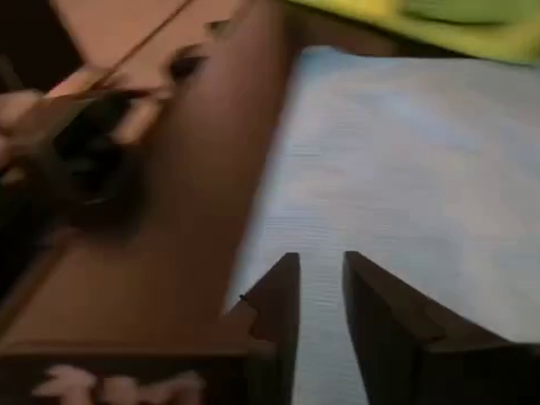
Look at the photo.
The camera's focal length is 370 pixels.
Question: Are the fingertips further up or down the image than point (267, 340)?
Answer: Up

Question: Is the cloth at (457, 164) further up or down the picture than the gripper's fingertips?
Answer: Up

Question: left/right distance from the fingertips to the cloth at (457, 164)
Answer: Right by 2.9 inches

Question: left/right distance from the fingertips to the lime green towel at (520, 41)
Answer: Right by 5.1 inches

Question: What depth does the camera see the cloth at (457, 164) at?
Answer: 6.9 inches

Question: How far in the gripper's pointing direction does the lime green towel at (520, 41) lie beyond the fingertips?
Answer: 5.5 inches

